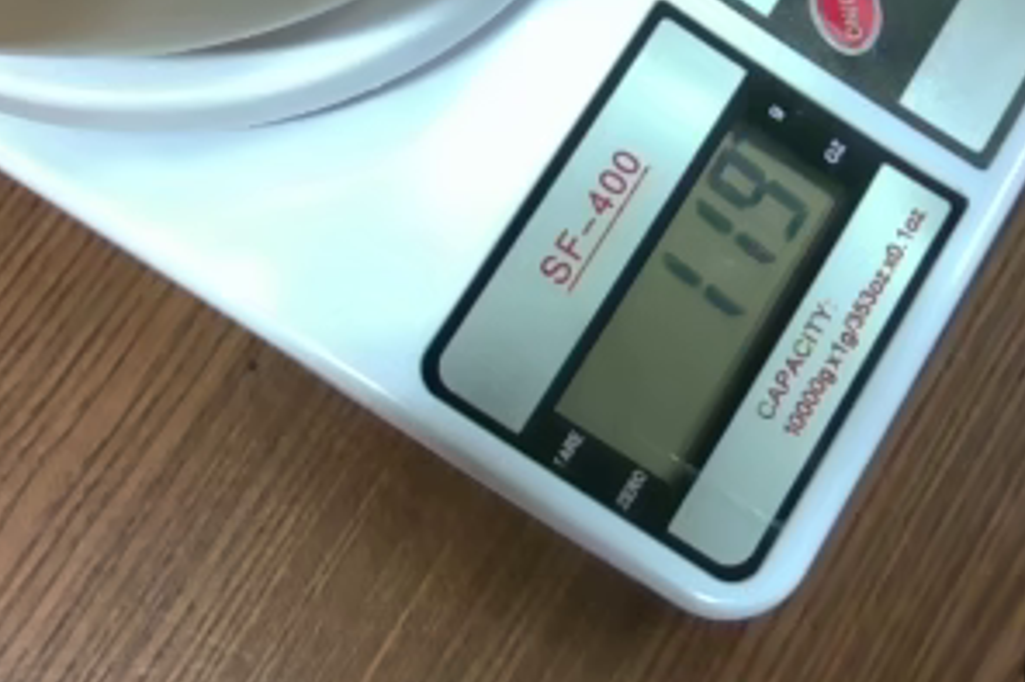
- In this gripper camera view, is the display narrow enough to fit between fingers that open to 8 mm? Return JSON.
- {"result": false}
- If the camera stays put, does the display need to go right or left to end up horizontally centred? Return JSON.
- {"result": "left"}
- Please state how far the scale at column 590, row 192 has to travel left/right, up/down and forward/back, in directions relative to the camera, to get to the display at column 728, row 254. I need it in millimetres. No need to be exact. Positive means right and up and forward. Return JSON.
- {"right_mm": 20, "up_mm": -9, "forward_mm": 1}
